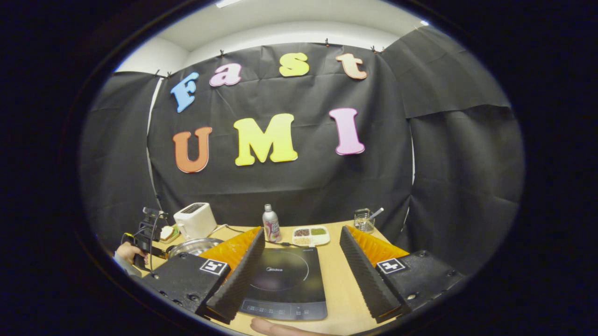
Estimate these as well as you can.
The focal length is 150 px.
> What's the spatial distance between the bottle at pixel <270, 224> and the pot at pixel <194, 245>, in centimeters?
35.0 centimetres
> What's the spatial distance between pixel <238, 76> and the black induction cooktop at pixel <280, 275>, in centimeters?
119.3 centimetres
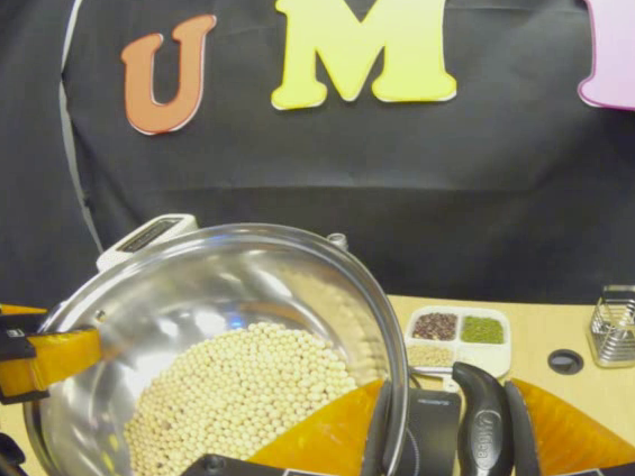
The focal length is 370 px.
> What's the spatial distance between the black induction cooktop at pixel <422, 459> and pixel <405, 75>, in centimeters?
65.4 centimetres
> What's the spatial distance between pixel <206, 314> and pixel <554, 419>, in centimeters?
25.0 centimetres
